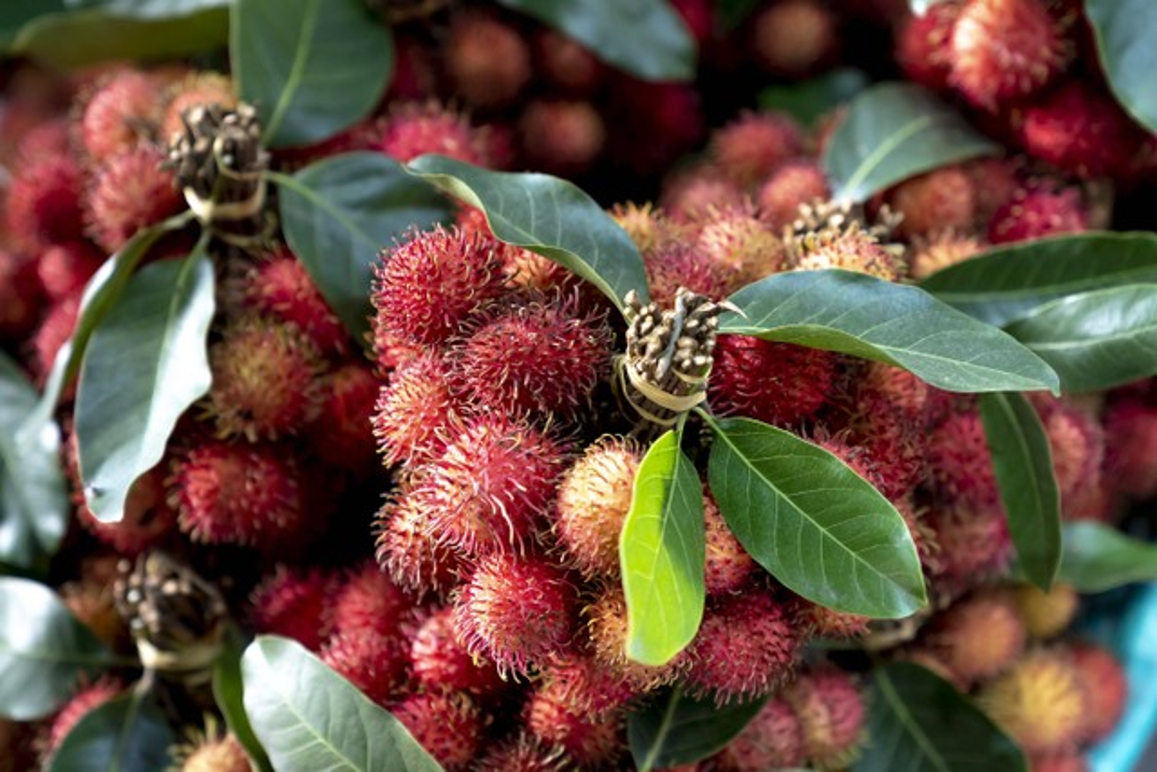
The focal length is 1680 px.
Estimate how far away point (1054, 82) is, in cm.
69.7
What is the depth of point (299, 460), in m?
0.648
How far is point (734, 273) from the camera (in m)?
0.587
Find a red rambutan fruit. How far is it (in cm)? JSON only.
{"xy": [436, 284], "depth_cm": 53.7}
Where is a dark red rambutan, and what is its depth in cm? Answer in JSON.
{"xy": [237, 492], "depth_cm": 62.5}
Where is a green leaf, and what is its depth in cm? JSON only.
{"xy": [886, 331], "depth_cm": 52.0}
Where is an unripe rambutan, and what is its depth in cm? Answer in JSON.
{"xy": [532, 357], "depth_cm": 52.3}
